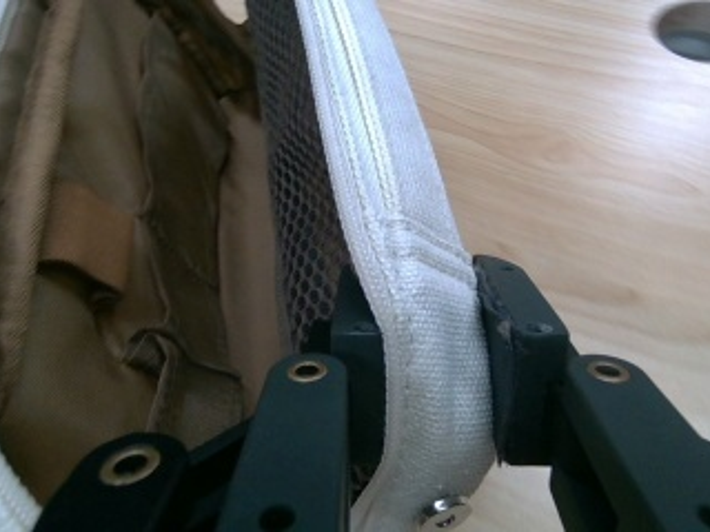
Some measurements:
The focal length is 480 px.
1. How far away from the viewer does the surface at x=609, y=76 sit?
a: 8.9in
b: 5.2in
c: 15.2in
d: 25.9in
a
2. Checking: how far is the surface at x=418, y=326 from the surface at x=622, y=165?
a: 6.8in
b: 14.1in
a
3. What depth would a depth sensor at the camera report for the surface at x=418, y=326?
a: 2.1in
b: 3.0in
b
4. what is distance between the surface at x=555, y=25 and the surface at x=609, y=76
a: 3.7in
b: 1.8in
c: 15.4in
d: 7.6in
b
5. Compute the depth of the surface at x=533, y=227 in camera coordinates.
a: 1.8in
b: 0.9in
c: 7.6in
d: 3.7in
c
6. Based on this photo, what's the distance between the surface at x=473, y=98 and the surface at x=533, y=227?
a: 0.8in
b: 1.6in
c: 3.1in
c
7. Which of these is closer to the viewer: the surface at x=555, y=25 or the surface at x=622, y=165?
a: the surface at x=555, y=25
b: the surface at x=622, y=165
b
